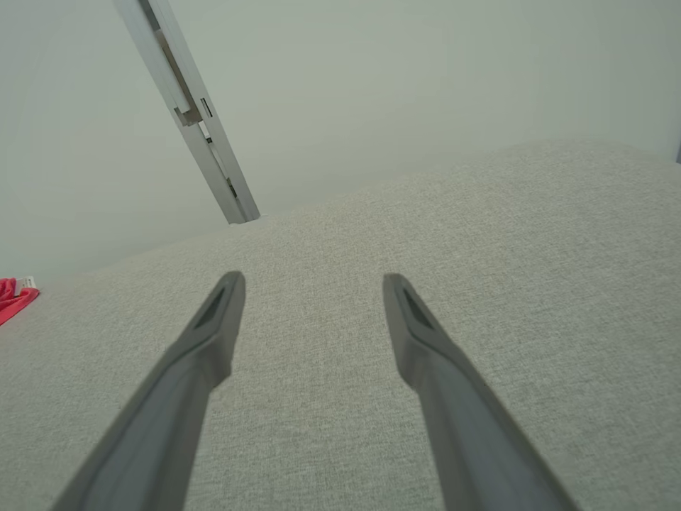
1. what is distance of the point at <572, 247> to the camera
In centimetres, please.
27.4 cm
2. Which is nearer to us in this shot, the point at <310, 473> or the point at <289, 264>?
the point at <310, 473>
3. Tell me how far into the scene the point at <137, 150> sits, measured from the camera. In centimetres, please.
66.5 cm
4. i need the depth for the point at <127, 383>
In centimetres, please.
26.0 cm
